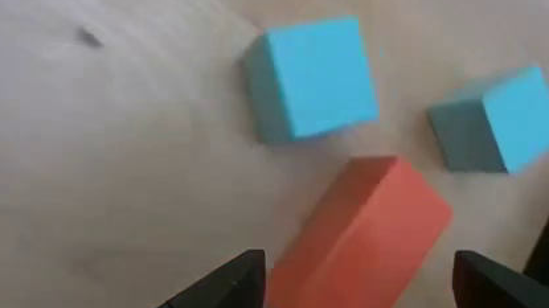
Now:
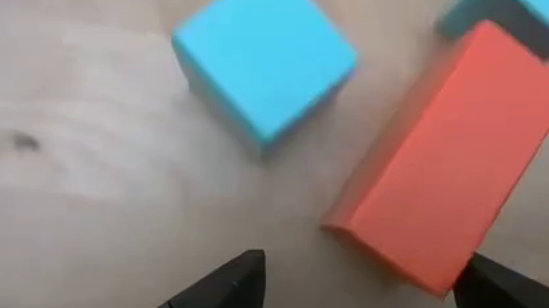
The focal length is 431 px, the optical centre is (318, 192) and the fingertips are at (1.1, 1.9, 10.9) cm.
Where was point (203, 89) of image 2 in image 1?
[256, 74]
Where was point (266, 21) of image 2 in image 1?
[333, 57]
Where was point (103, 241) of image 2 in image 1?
[115, 148]
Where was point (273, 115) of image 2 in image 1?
[309, 124]
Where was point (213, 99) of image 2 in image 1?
[261, 86]
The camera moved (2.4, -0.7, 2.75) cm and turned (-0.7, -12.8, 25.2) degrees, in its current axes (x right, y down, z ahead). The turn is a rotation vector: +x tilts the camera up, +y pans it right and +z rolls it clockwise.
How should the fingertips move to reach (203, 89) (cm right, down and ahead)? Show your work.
Same point in image 1: (256, 74)
Lens distortion: small
Corrected for the turn = (256, 74) rotated by (0.7, 12.8, -25.2) degrees = (305, 87)
Disparity in x = 305 - 203 = 102 px
Pixels from centre = 305 - 318 = -13 px
Depth = (focal length · move right - pixels from centre · move ahead) / disparity = (431 · 2.4 - (-13) · 2.75) / 102 = (1034.4 - (-35.75)) / 102 = 1070.15 / 102 = 10.5 cm
Right of the camera = (x - centre x) · depth / focal length = (203 - 318) · 10.5 / 431 = -2.8 cm
Down from the camera = (y - centre y) · depth / focal length = (89 - 192) · 10.5 / 431 = -2.5 cm
From the fingertips = (right, down, depth) - fingertips = (-2.8, -2.5, 10.5) - (1.1, 1.9, 10.9) = (-3.9, -4.4, -0.4) cm
Would closing now pinch that exact spot? no
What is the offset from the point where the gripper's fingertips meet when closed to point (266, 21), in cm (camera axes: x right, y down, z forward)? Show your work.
Same point in image 1: (333, 57)
Lens distortion: small
Corrected for the turn = (333, 57) rotated by (0.7, 12.8, -25.2) degrees = (366, 34)
Disparity in x = 366 - 266 = 100 px
Pixels from centre = 366 - 318 = 48 px
Depth = (focal length · move right - pixels from centre · move ahead) / disparity = (431 · 2.4 - 48 · 2.75) / 100 = (1034.4 - 132) / 100 = 902.4 / 100 = 9.0 cm
Right of the camera = (x - centre x) · depth / focal length = (266 - 318) · 9.0 / 431 = -1.1 cm
Down from the camera = (y - centre y) · depth / focal length = (21 - 192) · 9.0 / 431 = -3.6 cm
From the fingertips = (right, down, depth) - fingertips = (-1.1, -3.6, 9.0) - (1.1, 1.9, 10.9) = (-2.2, -5.5, -1.9) cm
Would closing now pinch that exact spot? no
